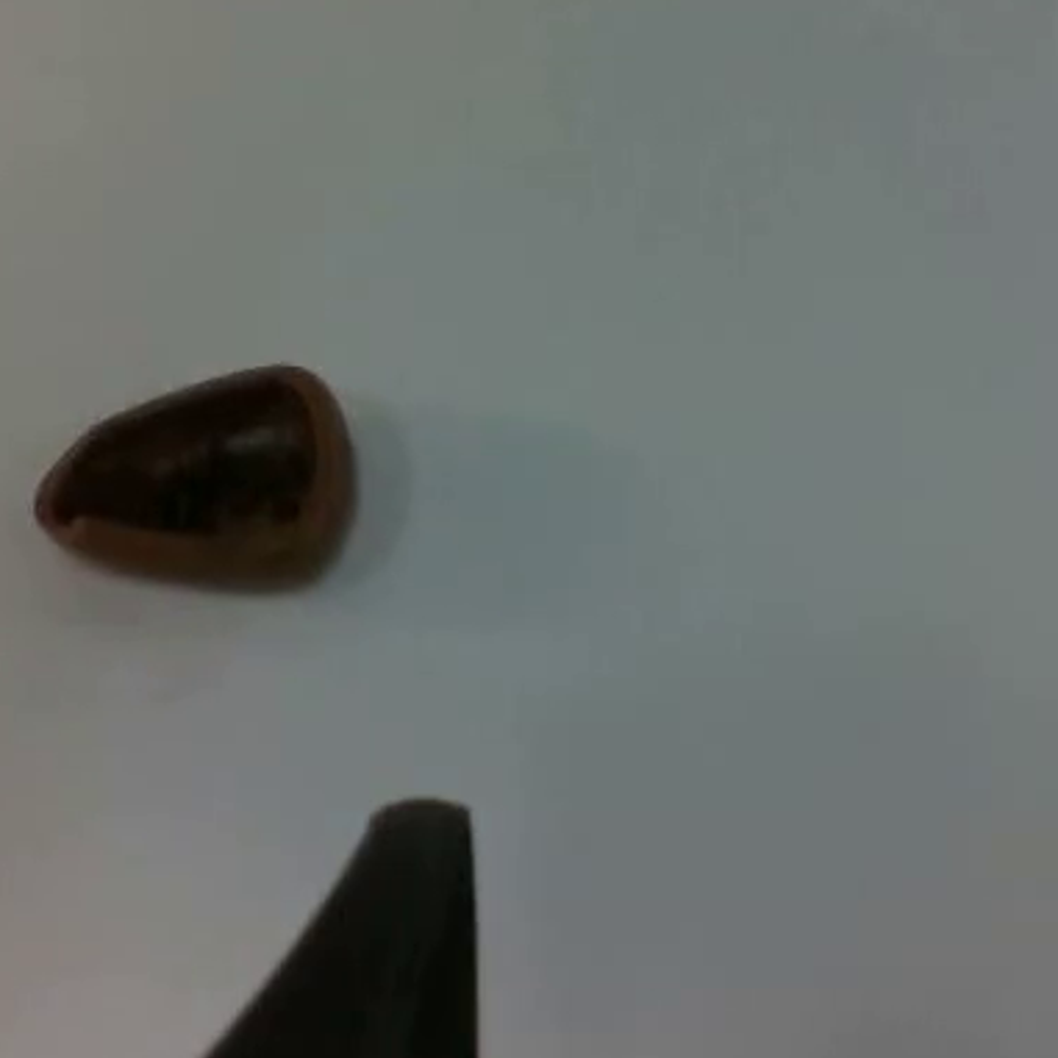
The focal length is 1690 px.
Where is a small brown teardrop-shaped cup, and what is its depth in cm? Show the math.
Position in the image: (217, 481)
Edges: (45, 477), (351, 477)
Size in pixels = 351 - 45 = 306 px
Physical size: about 9.2 cm
Depth = focal length * physical size / size in pixels = 1690 * 9.2 / 306 = 50.8 cm
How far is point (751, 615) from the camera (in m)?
0.482
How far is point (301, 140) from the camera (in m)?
0.628
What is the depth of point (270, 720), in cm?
47.4
